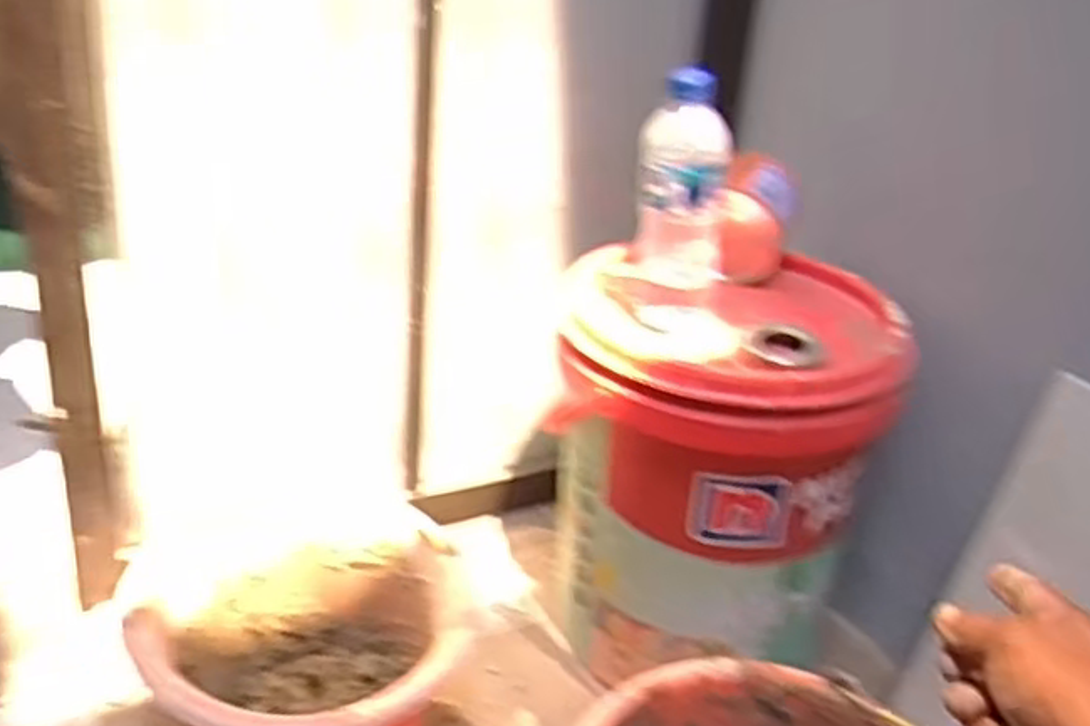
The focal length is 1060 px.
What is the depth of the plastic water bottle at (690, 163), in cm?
89.3
